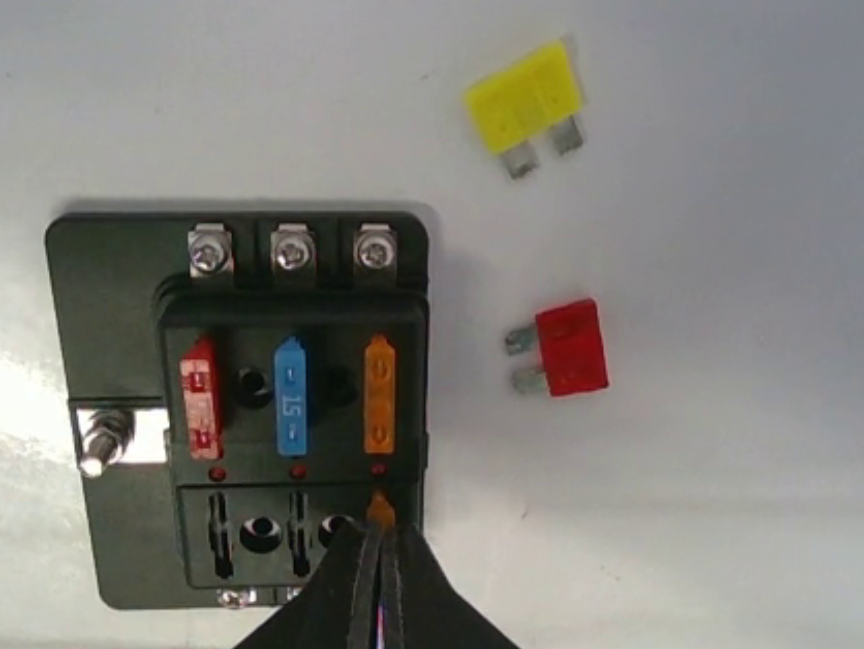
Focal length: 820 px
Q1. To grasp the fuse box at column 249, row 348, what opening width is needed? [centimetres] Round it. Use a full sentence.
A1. The fuse box at column 249, row 348 is roughly 7 centimetres across.

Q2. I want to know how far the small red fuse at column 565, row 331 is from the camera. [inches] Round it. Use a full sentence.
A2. The small red fuse at column 565, row 331 lies at roughly 6 inches from the camera.

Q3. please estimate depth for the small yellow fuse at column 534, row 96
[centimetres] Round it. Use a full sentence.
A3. In camera coordinates, the small yellow fuse at column 534, row 96 has a depth of 14 centimetres.

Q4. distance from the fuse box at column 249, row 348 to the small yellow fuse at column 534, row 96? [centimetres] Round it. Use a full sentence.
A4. Between the fuse box at column 249, row 348 and the small yellow fuse at column 534, row 96, the distance is 7 centimetres.

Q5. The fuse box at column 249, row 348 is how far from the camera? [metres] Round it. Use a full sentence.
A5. Looking through the camera, the fuse box at column 249, row 348 is about 0.14 metres away.

